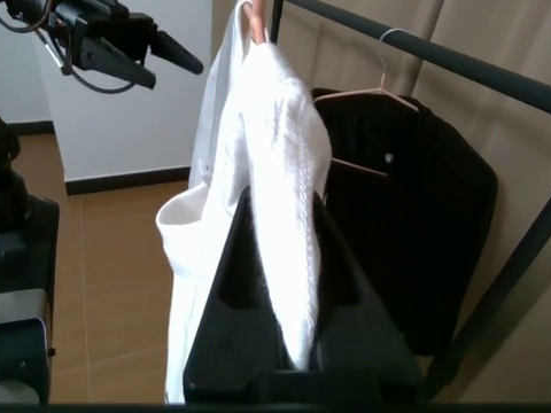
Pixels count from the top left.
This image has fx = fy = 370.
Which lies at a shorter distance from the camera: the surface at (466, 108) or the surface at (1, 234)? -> surface at (1, 234)
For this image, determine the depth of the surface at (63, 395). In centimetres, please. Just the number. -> 107.8
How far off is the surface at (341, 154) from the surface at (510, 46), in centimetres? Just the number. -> 29.5
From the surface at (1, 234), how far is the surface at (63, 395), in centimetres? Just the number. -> 82.3
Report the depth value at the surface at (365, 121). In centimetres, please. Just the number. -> 61.6
